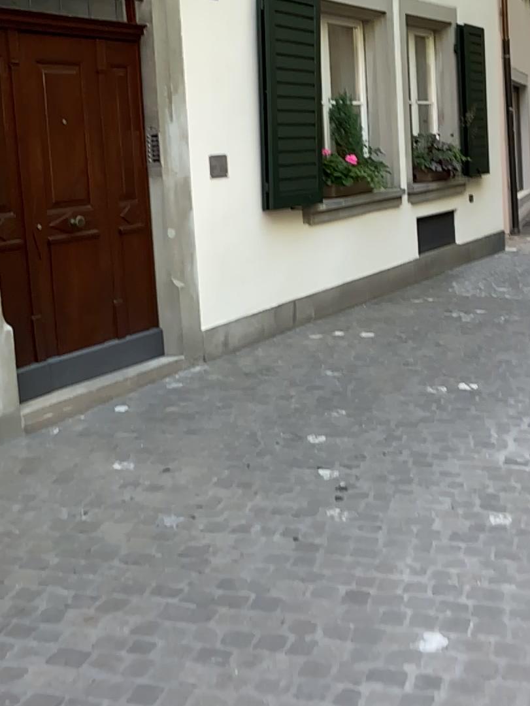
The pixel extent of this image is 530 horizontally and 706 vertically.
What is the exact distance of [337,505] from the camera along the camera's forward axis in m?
4.10

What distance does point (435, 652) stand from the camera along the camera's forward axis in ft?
9.84

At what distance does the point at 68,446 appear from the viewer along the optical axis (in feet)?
16.1

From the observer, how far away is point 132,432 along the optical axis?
507 cm

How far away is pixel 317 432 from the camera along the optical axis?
16.4ft

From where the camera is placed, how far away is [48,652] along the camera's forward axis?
3086 mm

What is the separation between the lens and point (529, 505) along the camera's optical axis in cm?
402

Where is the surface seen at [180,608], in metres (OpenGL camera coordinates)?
(-0.26, -0.78, -3.32)

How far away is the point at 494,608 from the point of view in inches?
127

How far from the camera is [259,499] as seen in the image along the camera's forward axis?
13.7ft
